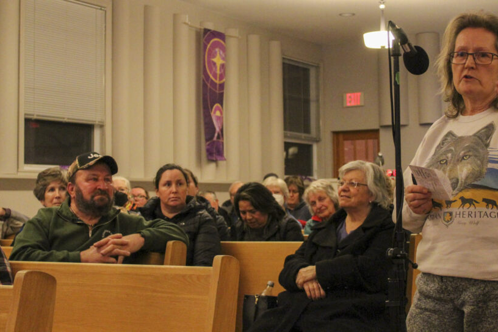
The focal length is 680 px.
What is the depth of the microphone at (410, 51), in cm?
187.3
